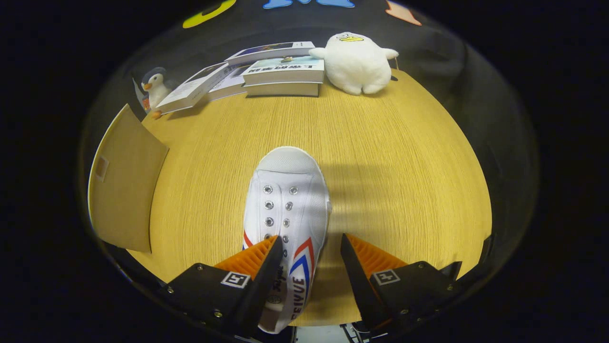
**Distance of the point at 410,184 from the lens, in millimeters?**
Approximately 202 mm.

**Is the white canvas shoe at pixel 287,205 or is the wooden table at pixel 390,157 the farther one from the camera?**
The wooden table.

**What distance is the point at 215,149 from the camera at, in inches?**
Approximately 9.5 in.

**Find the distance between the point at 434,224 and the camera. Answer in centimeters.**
Approximately 17.3 cm.

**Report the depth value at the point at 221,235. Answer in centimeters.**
Approximately 18.0 cm.

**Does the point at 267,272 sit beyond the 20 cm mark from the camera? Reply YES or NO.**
NO.

